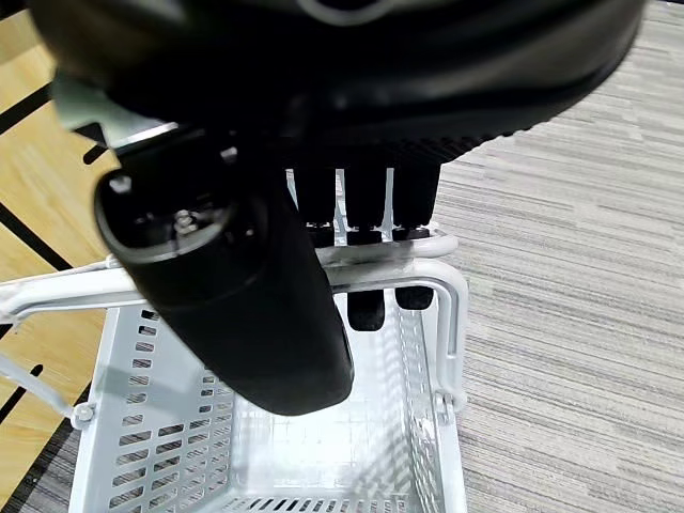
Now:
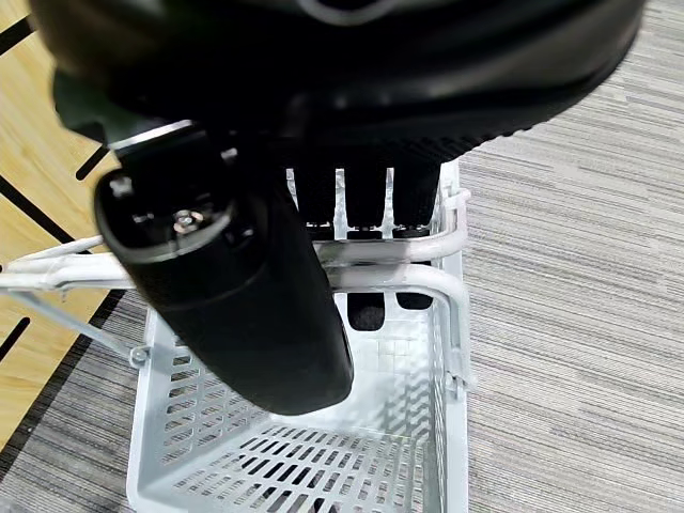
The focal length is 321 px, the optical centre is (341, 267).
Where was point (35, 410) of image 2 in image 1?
[42, 460]
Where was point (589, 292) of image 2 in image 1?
[619, 335]
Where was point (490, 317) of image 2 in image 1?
[515, 363]
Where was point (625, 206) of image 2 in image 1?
[649, 244]
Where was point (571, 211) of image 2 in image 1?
[592, 249]
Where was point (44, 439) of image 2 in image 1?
[48, 491]
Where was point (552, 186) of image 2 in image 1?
[570, 224]
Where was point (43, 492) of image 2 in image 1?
out of view
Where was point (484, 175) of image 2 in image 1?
[500, 214]
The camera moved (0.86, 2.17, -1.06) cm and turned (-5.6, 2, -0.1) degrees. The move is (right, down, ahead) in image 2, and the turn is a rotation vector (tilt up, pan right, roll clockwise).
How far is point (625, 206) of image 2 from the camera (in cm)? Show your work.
Match in image 1: (649, 244)
Lens distortion: small
Without the rotation = (649, 244) rotated by (5.6, -2, 0.1) degrees = (632, 214)
Parallax in y = 214 - 206 = 8 px, too small to triangulate
Estimated depth ≈ 81.5 cm
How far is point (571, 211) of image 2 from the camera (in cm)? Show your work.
Match in image 1: (592, 249)
Lens distortion: small
Without the rotation = (592, 249) rotated by (5.6, -2, 0.1) degrees = (577, 219)
Parallax in y = 219 - 211 = 8 px, too small to triangulate
Estimated depth ≈ 81.6 cm
